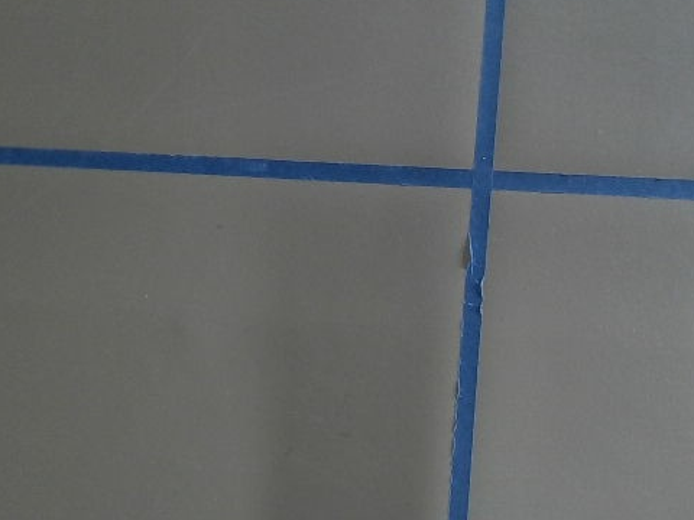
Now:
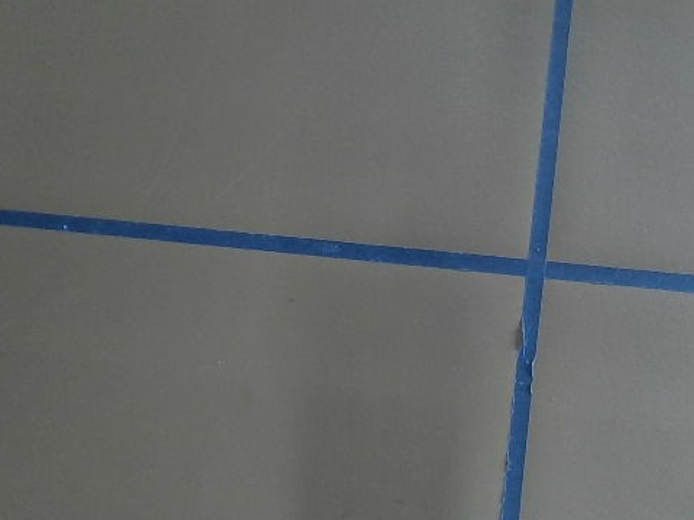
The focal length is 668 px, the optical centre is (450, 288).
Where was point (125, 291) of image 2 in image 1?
[41, 224]
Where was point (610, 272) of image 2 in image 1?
[563, 179]
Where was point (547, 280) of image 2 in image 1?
[494, 192]
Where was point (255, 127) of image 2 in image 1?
[169, 37]
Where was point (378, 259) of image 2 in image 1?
[310, 177]
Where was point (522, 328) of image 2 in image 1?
[469, 245]
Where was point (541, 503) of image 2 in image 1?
[495, 430]
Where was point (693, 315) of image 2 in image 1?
[654, 222]
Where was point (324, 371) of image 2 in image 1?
[259, 301]
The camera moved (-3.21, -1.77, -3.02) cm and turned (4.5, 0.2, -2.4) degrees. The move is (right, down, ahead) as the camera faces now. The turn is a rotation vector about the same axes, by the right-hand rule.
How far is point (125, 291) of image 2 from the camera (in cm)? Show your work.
Match in image 1: (41, 224)
Lens distortion: small
Without the rotation = (41, 224) rotated by (-4.5, -0.2, 2.4) degrees = (42, 260)
Disparity in x = 42 - 125 = -83 px
Pixels from centre = 42 - 450 = -408 px
Depth = (focal length * move right - pixels from centre * move ahead) / disparity = (668 * (-3.21) - (-408) * (-3.02)) / (-83) = (-2144.28 - 1232.16) / (-83) = -3376.44 / (-83) = 40.7 cm
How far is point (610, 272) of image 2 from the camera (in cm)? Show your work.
Match in image 1: (563, 179)
Lens distortion: small
Without the rotation = (563, 179) rotated by (-4.5, -0.2, 2.4) degrees = (563, 237)
Disparity in x = 563 - 610 = -47 px
Pixels from centre = 563 - 450 = 113 px
Depth = (focal length * move right - pixels from centre * move ahead) / disparity = (668 * (-3.21) - 113 * (-3.02)) / (-47) = (-2144.28 - (-341.26)) / (-47) = -1803.02 / (-47) = 38.4 cm
